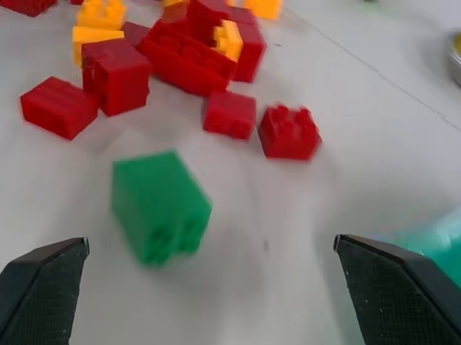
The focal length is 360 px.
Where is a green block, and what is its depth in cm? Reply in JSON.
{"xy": [159, 207], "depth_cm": 14.4}
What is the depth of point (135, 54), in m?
0.212
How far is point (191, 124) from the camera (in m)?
0.232
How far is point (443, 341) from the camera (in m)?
0.062
